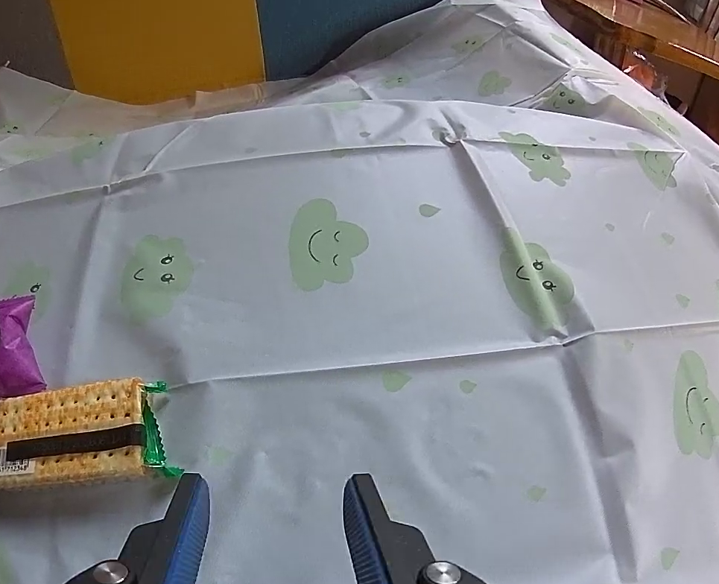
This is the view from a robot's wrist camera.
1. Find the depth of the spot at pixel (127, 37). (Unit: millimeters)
I'd say 670 mm.
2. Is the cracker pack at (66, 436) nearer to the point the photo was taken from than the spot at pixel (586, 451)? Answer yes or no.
yes
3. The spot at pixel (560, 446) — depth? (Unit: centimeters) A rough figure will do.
It's about 19 cm away.
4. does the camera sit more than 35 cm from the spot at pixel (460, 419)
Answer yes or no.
no
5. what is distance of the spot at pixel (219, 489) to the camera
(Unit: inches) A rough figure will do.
The spot at pixel (219, 489) sits about 7 in away.
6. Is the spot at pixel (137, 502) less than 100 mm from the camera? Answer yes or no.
no
